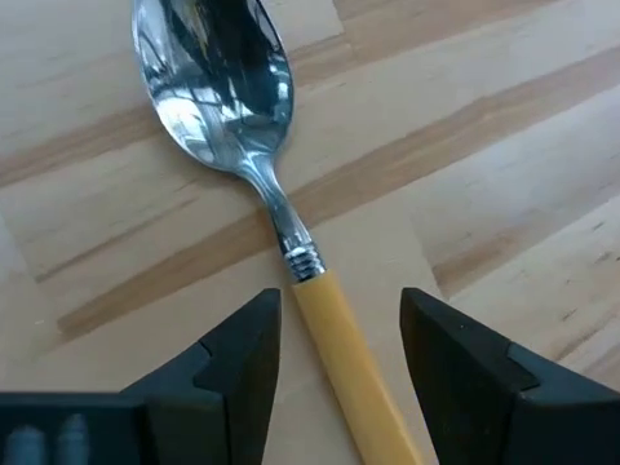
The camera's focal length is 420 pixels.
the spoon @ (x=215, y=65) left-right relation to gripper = Left.
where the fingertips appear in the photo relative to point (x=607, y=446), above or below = Above.
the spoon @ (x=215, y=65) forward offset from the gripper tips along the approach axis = 3.3 cm.
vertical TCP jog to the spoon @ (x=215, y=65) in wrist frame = 6.1 cm up.
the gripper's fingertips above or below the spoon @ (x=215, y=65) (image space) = Below.
